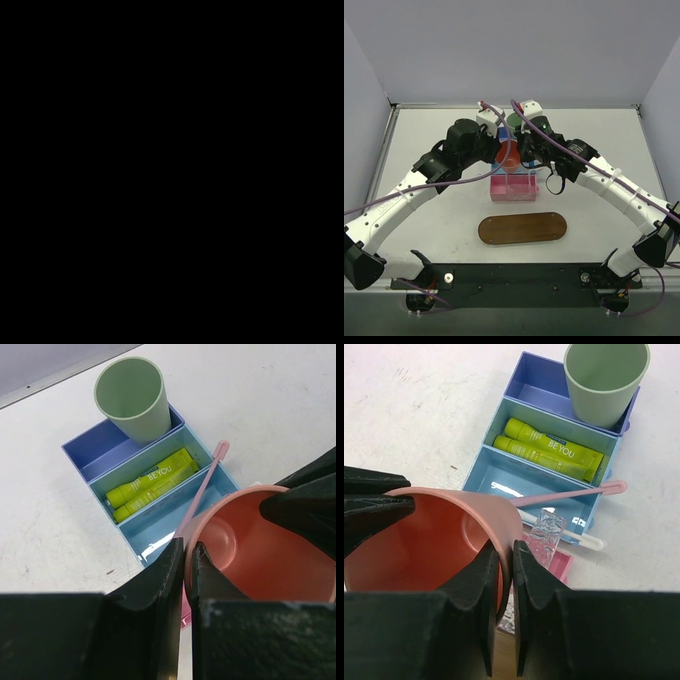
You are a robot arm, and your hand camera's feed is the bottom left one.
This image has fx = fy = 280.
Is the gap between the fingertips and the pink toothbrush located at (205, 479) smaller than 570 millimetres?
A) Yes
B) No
A) Yes
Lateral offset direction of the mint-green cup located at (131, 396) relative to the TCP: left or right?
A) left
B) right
A) left
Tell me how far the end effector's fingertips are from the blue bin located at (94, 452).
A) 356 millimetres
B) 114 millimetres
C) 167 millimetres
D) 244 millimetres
A) 356 millimetres
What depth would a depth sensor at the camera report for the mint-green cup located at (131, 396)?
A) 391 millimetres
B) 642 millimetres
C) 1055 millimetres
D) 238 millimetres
A) 391 millimetres
